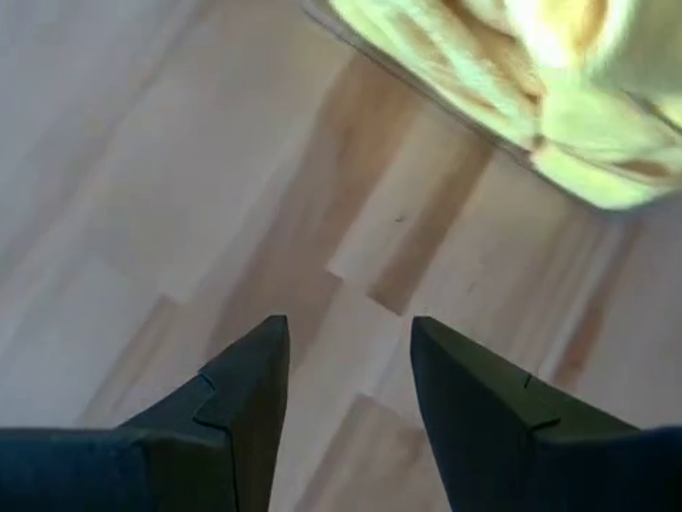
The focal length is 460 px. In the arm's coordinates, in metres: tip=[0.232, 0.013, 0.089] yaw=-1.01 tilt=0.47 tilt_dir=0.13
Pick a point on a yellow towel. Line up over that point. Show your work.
Yellow towel: pixel (667, 105)
Where the gripper would land: (291, 319)
Error right in the picture ≈ 0.122 m
Error up in the picture ≈ 0.077 m
Picture right, in the arm's axes = (cos(yaw), sin(yaw)) = (cos(-1.01), sin(-1.01)) = (0.532, -0.847)
Picture up, in the arm's axes = (-sin(yaw), cos(yaw)) = (0.847, 0.532)
Move = error right × picture right + error up × picture up = 0.122 × (0.532, -0.847) + 0.077 × (0.847, 0.532) = (0.130, -0.062) m
New position = tip + move = (0.232, 0.013) + (0.130, -0.062) = (0.362, -0.049) m
Distance to move = √(0.130² + (-0.062)²) = 0.144 m
Already lined up (within 0.02 m)? 0.144 ≥ 0.02, so no
